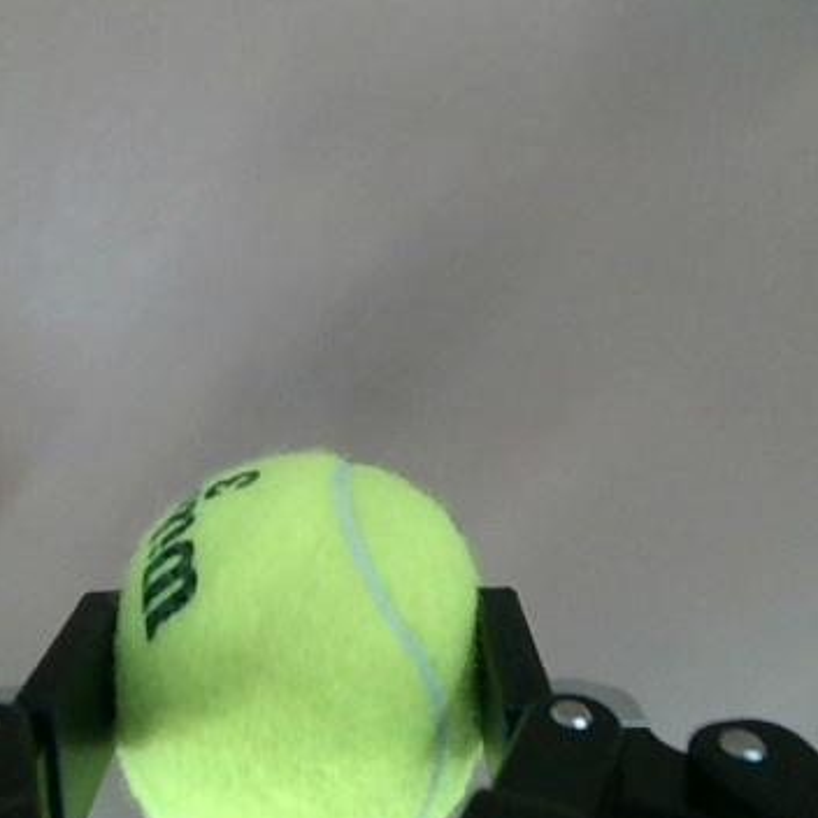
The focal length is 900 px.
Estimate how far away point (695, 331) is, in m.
0.343
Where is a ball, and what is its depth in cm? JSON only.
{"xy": [298, 619], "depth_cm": 12.8}
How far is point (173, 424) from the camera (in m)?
0.386
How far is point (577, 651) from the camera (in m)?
0.413
